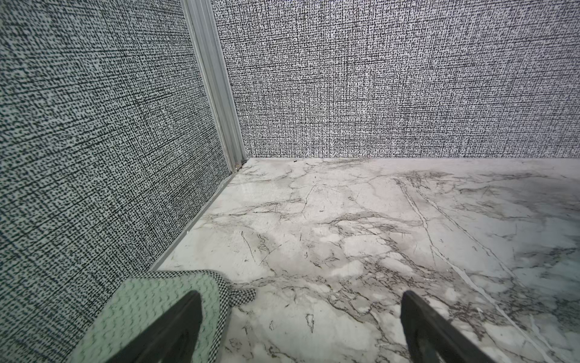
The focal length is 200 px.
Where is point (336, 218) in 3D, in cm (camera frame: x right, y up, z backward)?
(5.9, -4.7, -30.1)

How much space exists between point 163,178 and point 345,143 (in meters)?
0.379

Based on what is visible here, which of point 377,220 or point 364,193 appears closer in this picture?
point 377,220

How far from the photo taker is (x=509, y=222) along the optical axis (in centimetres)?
26.7

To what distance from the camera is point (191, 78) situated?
1.329 ft

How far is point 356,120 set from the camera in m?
0.458

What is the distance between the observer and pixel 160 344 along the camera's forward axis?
0.221ft

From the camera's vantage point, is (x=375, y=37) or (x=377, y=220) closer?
(x=377, y=220)

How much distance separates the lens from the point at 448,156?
450mm

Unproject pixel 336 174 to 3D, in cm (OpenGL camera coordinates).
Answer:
(7.9, 1.8, -39.6)

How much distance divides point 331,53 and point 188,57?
0.920 feet

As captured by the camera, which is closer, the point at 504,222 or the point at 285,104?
the point at 504,222

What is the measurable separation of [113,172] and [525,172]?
25.46 inches

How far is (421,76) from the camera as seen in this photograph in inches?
15.65

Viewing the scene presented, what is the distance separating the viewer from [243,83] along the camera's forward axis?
46.4 cm

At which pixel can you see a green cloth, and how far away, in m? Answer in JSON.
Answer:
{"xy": [151, 301], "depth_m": 0.206}

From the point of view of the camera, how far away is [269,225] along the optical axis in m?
0.300

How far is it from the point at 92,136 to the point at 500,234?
0.518 metres
